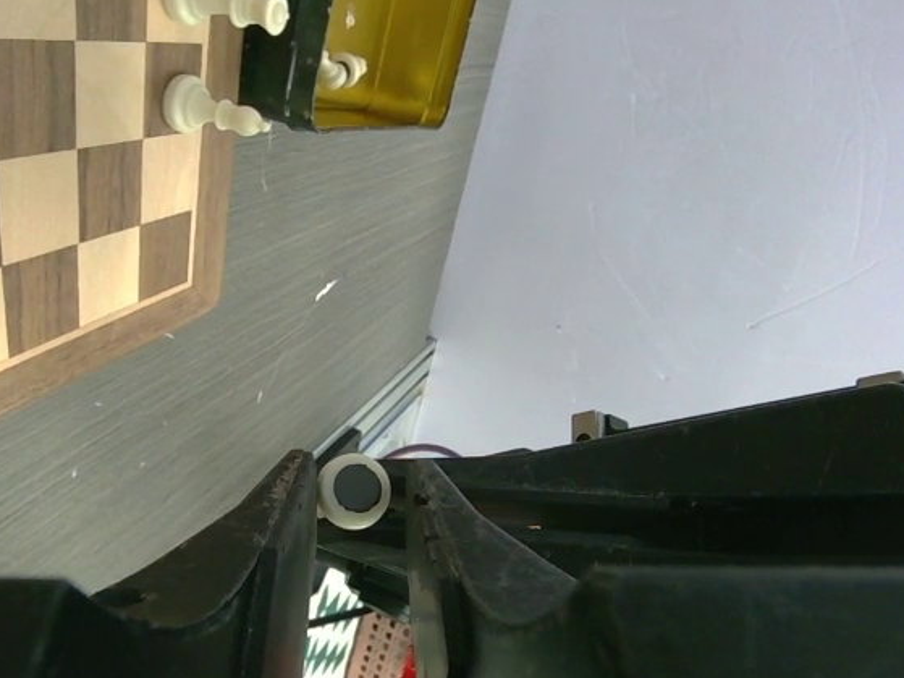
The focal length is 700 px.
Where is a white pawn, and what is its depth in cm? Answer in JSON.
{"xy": [190, 105], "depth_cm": 24.0}
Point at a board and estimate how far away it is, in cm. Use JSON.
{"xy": [52, 238], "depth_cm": 21.7}
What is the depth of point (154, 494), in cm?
38.2
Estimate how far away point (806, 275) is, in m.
0.63
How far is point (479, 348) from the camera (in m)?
0.80
